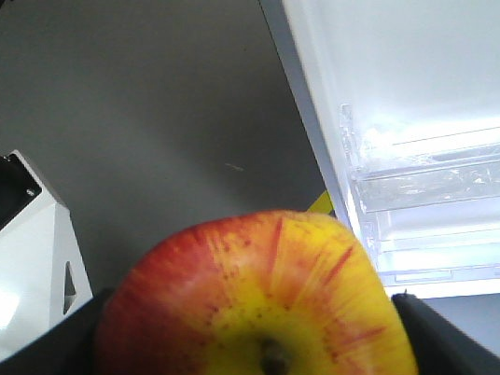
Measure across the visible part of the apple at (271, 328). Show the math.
True size ≈ 6.3 cm
Endpoints: (98, 328), (403, 328)
Size in the image = 403 − 98 = 305 px
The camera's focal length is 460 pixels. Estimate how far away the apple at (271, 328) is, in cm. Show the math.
Depth = focal length × true size ÷ size in the image = 460 × 6.3 ÷ 305 = 9.5 cm
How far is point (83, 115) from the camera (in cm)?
166.1
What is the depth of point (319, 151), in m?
0.484
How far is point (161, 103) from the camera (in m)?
1.569
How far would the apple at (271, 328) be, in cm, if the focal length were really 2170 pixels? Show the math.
Depth = focal length × true size ÷ size in the image = 2170 × 6.3 ÷ 305 = 44.8 cm
